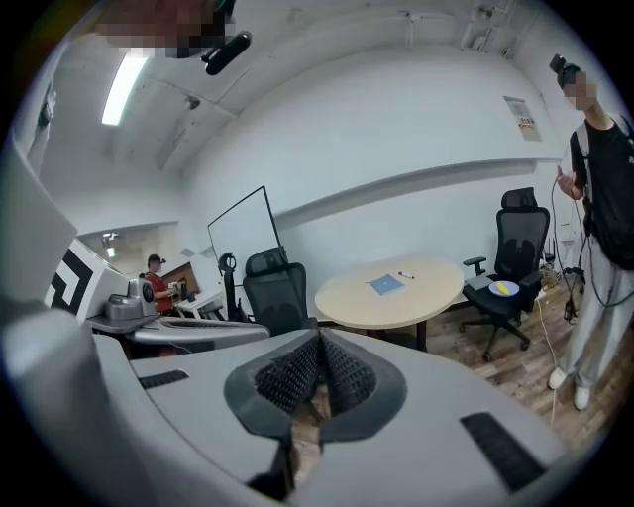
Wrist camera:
1. Which one is more distant from the lens: the surface at <347, 193> or the surface at <186, 190>?
The surface at <186, 190>.
2. Report the depth value at the surface at <369, 135>.
1.18 m.
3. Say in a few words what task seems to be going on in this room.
Seemingly setting up or testing a robot gripper
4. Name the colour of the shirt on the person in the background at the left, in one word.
Red
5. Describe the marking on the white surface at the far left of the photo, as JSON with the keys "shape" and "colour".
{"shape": "chevrons", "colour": "black"}
6. Is the surface at <401, 152> or is the surface at <253, 146> the farther one from the camera?
The surface at <253, 146>.
7. Out of the surface at <188, 303> and the whiteboard at pixel <244, 229>, which is closer in?
The whiteboard at pixel <244, 229>.
